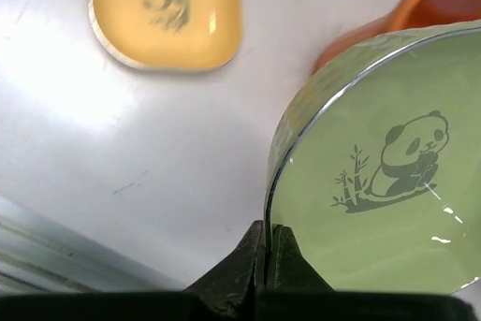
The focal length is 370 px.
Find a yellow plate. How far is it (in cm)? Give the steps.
Location: (165, 9)
Endpoints: (89, 16), (240, 16)
Size in the image = 240 - 89 = 151 px
True size ≈ 14.9 cm
Depth = focal length * true size / size in the image = 370 * 14.9 / 151 = 36.5 cm
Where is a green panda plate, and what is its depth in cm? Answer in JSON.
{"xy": [417, 177], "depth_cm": 18.5}
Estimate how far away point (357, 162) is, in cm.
16.4
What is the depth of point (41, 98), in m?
0.34
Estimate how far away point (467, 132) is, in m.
0.18
